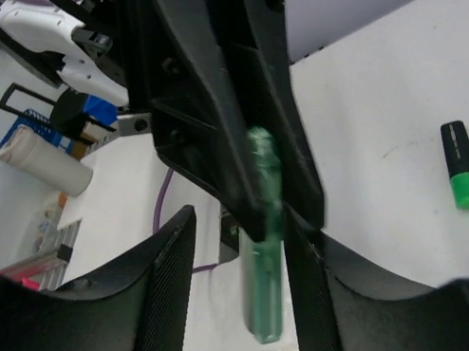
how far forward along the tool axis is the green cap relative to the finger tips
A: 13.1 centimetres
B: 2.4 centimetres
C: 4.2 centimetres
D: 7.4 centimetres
A: 13.1 centimetres
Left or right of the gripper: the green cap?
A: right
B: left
A: right
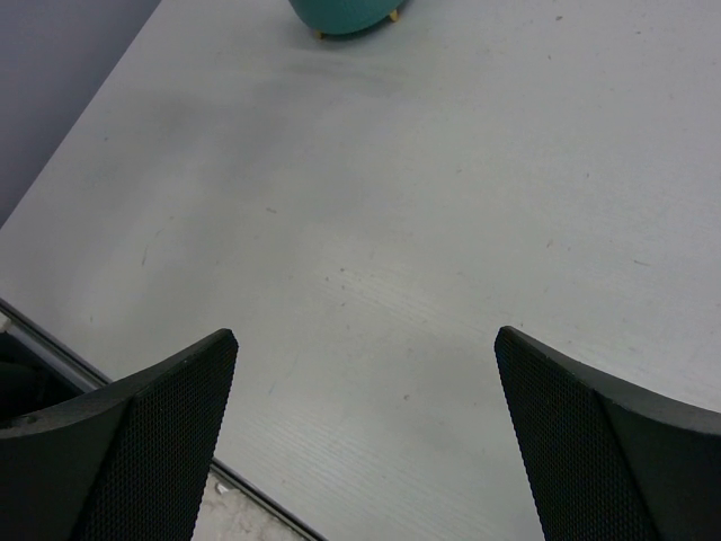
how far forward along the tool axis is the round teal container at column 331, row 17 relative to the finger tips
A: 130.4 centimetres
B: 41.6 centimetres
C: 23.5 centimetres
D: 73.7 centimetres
B: 41.6 centimetres
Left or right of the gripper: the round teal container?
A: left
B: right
A: left
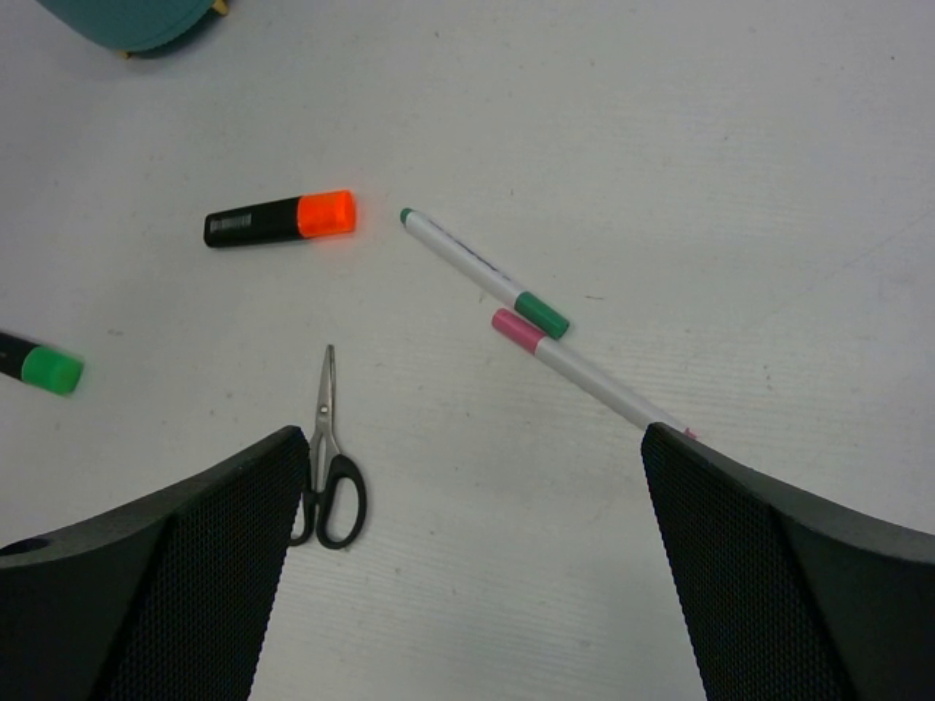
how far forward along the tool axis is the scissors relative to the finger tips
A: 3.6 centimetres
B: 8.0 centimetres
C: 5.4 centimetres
B: 8.0 centimetres
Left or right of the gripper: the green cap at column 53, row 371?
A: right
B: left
B: left
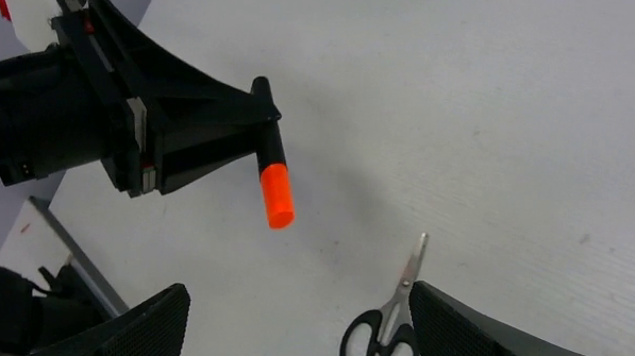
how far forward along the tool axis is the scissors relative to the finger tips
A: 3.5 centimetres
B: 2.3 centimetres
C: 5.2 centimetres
C: 5.2 centimetres
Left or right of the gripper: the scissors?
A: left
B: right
B: right
